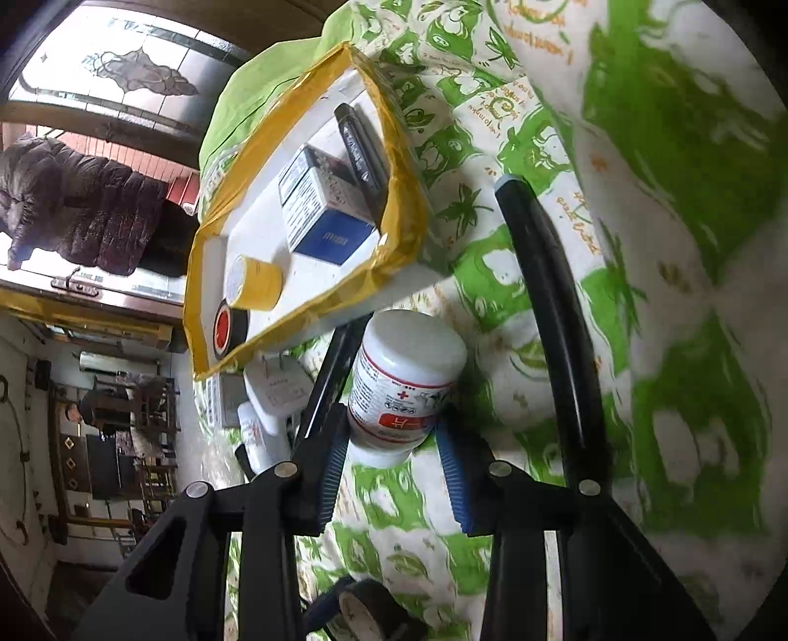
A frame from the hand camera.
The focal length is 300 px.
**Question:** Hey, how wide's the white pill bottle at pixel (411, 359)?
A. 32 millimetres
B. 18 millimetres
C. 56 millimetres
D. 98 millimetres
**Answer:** A

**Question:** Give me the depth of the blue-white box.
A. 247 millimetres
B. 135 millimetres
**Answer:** B

